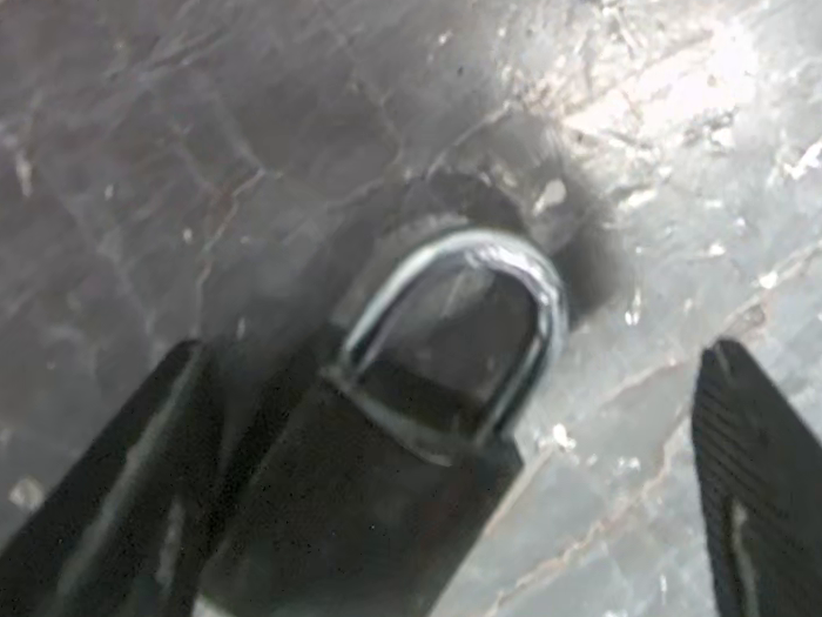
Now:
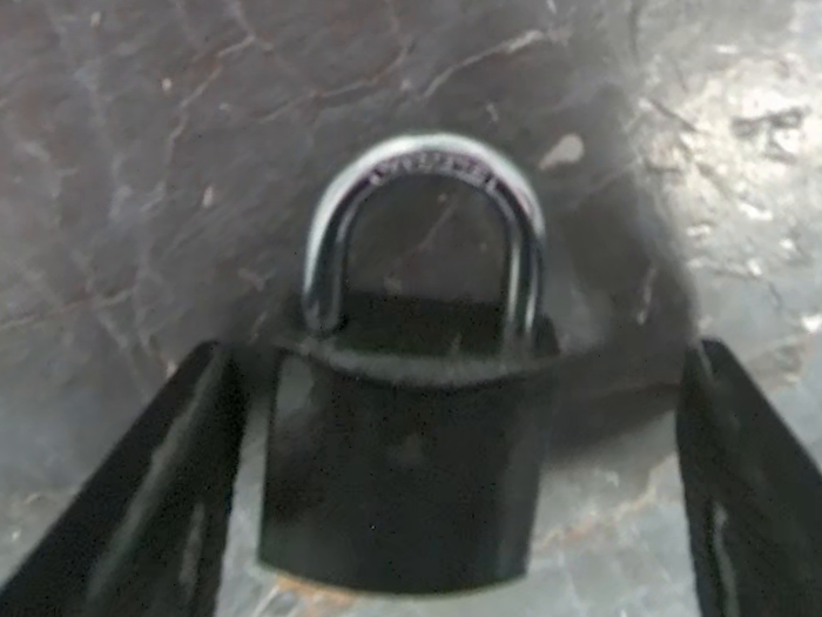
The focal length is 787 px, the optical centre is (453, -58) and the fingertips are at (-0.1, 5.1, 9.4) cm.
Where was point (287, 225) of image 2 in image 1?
[318, 331]
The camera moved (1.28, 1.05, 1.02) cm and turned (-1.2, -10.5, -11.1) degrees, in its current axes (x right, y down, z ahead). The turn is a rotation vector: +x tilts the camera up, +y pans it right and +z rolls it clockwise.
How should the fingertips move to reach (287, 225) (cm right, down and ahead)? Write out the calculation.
Same point in image 1: (318, 331)
Lens distortion: small
With the camera's turn undone = (318, 331) rotated by (1.2, 10.5, 11.1) degrees = (395, 284)
Parallax in x = 395 - 287 = 108 px
Pixels from centre = 395 - 453 = -58 px
Depth = (focal length · move right - pixels from centre · move ahead) / parallax = (787 · 1.28 - (-58) · 1.02) / 108 = (1007.36 - (-59.16)) / 108 = 1066.52 / 108 = 9.9 cm
Right of the camera ≈ -2.1 cm
Down from the camera ≈ 3.3 cm
From the fingertips = (right, down, depth) - fingertips = (-2.1, 3.3, 9.9) - (-0.1, 5.1, 9.4) = (-2.0, -1.8, 0.5) cm
Would closing now pinch that exact spot? maybe
